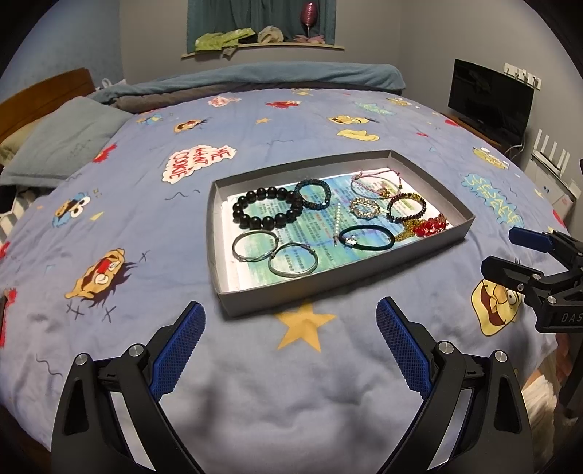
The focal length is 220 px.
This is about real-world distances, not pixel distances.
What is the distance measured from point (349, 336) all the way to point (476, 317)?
0.476 feet

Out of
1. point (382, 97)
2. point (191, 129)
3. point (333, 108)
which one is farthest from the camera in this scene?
point (382, 97)

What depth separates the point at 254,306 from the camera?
0.178m

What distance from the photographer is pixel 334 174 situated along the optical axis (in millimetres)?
335

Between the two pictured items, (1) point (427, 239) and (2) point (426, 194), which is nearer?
(1) point (427, 239)

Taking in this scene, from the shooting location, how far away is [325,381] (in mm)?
153

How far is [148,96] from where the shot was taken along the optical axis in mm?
811

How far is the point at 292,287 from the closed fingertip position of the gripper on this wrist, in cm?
4.2

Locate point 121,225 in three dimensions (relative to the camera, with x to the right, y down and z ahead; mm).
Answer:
(-265, -25, 276)

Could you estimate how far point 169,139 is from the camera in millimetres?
513

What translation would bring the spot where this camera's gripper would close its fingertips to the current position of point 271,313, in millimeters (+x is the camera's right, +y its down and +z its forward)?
(-17, 27, 55)

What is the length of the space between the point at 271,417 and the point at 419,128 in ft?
2.529

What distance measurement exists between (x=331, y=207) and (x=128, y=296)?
0.863ft

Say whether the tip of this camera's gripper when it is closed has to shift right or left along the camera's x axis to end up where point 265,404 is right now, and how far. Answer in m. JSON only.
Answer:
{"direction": "left", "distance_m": 0.020}

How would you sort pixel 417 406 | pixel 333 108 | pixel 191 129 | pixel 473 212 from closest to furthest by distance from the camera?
pixel 417 406 → pixel 473 212 → pixel 191 129 → pixel 333 108

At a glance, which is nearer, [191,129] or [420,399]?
[420,399]

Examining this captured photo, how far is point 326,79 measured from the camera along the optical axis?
964 millimetres

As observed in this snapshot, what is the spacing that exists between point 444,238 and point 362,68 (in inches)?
49.65

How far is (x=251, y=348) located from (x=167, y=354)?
0.109 meters

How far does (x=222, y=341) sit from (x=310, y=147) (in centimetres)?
37.9

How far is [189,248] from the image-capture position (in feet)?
0.797

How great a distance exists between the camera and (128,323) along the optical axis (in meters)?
0.162

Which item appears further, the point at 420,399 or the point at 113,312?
the point at 113,312

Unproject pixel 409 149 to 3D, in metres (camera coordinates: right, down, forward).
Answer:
(0.264, -0.206, 0.425)

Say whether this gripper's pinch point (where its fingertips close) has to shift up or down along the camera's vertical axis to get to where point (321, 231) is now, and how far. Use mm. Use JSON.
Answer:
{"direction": "up", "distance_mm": 46}

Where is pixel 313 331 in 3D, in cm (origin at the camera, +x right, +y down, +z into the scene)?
(1.9, 7.5, 17.7)

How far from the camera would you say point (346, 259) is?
220 mm
